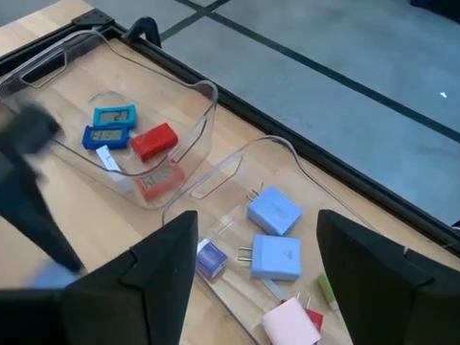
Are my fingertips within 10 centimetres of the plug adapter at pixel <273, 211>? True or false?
false

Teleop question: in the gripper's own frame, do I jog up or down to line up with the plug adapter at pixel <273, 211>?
down

